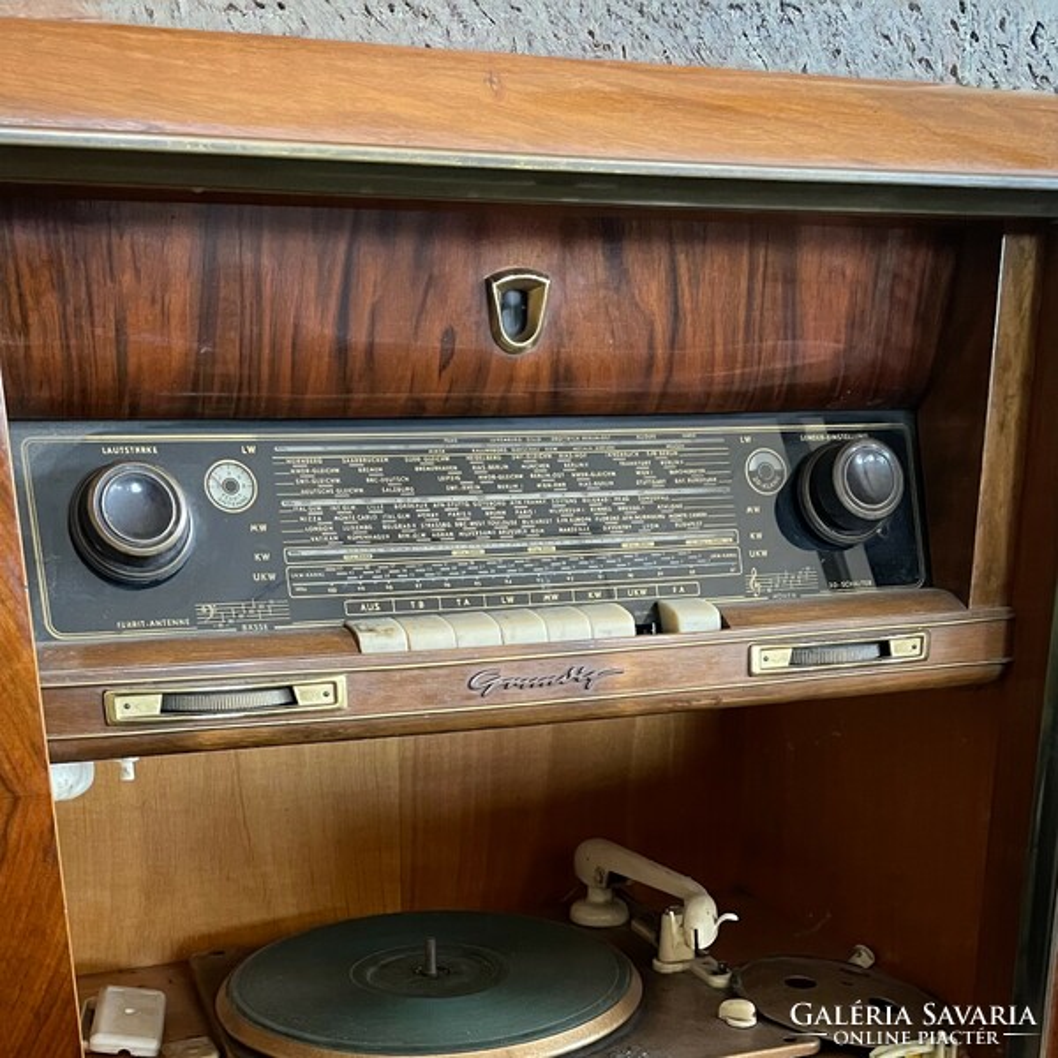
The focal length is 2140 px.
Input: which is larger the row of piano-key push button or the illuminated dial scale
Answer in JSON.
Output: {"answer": "illuminated dial scale"}
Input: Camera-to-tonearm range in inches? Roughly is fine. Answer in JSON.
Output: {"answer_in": 53}
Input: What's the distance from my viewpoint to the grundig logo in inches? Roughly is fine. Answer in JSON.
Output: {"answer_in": 46}
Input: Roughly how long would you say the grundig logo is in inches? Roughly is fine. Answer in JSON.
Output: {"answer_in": 3}
